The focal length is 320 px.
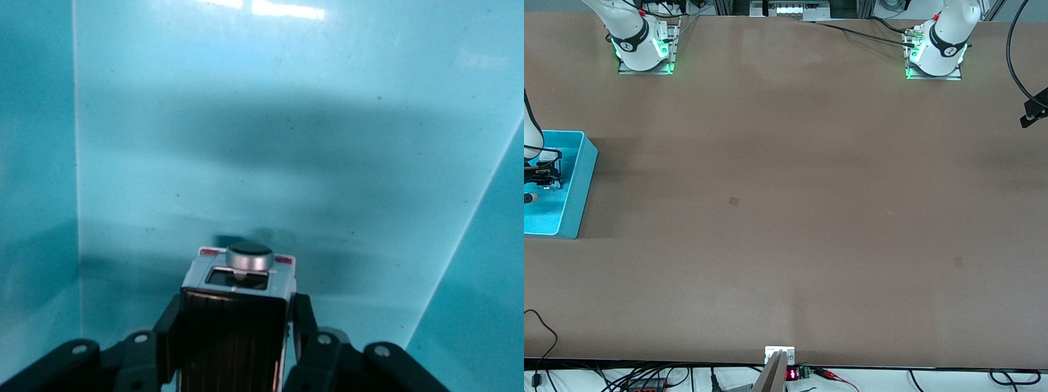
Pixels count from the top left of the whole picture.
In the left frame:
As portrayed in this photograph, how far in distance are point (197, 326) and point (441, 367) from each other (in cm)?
14.4

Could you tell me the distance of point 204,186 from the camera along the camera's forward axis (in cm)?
17.0

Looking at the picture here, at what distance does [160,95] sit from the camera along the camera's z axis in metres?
0.152

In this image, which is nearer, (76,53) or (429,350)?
(76,53)

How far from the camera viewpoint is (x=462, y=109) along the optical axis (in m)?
0.153

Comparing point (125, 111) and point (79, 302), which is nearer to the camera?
point (125, 111)

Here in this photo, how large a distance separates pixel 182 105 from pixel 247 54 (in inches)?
1.55

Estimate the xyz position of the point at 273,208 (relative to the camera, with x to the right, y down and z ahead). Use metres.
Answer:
(0.005, 0.006, 0.175)

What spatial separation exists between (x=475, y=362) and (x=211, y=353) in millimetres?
131

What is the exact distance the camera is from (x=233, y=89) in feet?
0.496

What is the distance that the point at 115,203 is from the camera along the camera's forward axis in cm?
17.4

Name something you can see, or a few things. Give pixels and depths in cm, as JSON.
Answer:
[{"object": "white jeep toy", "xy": [238, 306], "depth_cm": 12.8}]

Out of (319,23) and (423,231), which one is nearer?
(319,23)

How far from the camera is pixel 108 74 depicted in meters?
0.149

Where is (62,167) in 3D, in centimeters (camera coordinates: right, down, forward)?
(-10.0, -1.5, 15.6)

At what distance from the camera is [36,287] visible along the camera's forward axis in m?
0.156

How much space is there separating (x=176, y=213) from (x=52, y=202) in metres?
0.060

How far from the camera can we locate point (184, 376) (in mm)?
134
